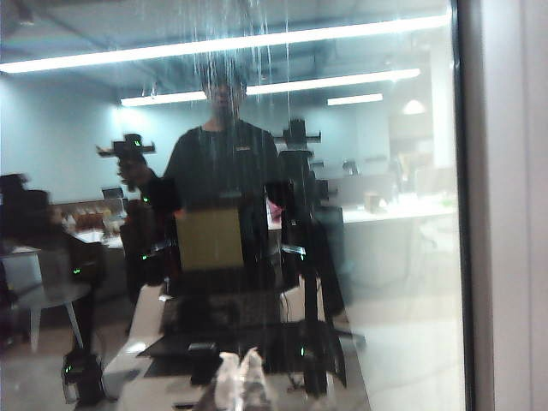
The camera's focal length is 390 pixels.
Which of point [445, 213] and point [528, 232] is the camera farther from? point [445, 213]
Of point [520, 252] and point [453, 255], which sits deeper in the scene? point [453, 255]
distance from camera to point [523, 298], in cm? about 35.8 cm
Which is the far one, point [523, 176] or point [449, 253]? point [449, 253]
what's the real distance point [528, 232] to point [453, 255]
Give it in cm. about 9.1 cm
